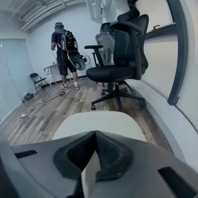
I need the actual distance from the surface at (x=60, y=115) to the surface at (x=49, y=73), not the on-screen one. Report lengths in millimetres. My estimate is 2285 millimetres.
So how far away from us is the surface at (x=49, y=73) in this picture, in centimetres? Roughly 209.6 centimetres from the viewpoint.
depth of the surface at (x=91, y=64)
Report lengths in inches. The surface at (x=91, y=64) sits about 87.8 inches away.
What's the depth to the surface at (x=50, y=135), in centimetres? 55.1 centimetres or so.
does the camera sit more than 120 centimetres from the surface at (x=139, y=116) no
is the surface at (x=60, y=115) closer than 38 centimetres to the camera no
